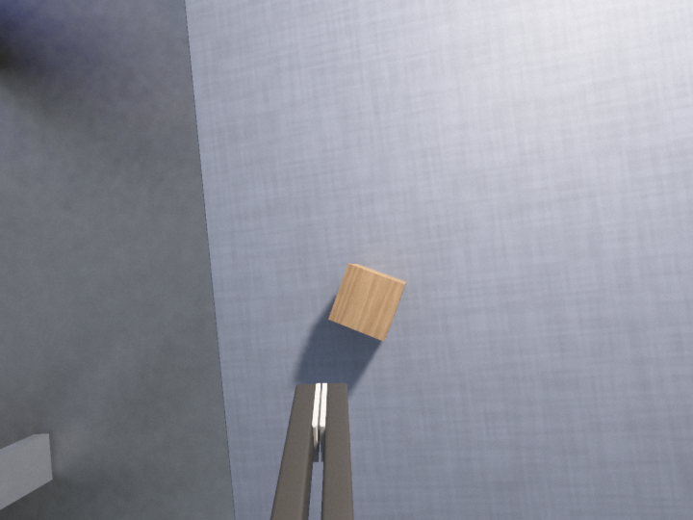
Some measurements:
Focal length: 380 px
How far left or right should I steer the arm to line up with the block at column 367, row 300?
It's 0.030 m to the right.
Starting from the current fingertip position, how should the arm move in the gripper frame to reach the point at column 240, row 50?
You'd move 0.091 m to the left, 0.201 m up and 0.296 m forward.
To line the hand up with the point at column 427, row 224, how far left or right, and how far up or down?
Just 0.088 m to the right and 0.035 m up.
